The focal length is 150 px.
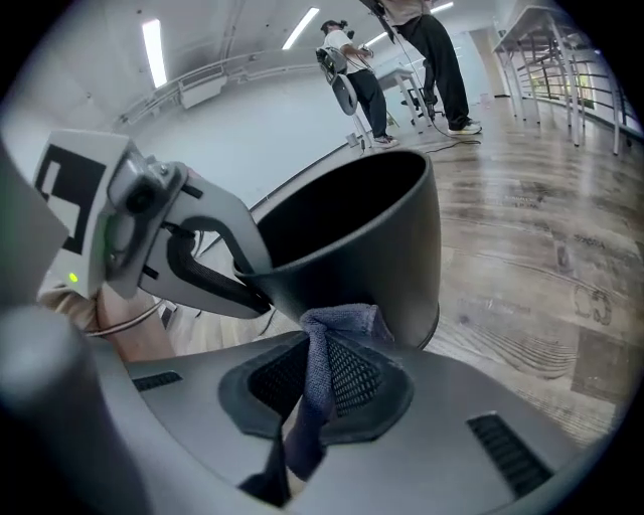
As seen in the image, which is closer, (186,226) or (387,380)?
(387,380)

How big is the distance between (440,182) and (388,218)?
0.644 meters

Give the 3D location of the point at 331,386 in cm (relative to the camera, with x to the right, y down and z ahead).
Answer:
(0.8, 9.6, 9.0)

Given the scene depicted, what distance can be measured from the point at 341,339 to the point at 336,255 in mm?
57

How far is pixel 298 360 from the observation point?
0.085 meters

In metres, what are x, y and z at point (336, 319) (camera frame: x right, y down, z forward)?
(0.012, 0.046, 0.103)

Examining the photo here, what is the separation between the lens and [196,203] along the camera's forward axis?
0.274 feet

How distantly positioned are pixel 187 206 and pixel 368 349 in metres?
0.142

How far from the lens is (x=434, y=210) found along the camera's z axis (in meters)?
0.085

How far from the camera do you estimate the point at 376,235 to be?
0.069 m

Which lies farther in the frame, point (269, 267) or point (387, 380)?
point (269, 267)

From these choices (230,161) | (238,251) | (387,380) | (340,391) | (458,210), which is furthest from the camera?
(230,161)

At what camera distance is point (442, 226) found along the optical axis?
1.095 ft

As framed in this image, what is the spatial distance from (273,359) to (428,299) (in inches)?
5.44

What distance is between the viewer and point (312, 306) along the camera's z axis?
4.28 inches

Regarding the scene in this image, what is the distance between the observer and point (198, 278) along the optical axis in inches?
3.79

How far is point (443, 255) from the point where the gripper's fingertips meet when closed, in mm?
331

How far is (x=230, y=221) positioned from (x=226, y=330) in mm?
579

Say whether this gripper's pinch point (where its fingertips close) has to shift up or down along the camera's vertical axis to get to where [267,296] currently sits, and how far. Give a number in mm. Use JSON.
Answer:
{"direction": "up", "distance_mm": 23}

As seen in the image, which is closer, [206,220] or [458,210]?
[206,220]

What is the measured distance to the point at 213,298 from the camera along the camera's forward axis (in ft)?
0.323

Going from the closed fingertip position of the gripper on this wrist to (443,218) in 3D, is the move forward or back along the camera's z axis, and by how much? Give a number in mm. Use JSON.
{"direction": "forward", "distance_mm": 242}

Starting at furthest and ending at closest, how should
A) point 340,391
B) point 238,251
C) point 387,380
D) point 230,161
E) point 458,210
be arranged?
point 230,161, point 458,210, point 238,251, point 340,391, point 387,380

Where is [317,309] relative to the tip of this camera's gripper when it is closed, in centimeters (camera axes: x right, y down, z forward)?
(0.5, -1.3, 0.1)

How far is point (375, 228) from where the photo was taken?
68mm

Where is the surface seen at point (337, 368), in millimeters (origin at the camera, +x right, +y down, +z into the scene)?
(12, 75, 87)

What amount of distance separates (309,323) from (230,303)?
0.202ft
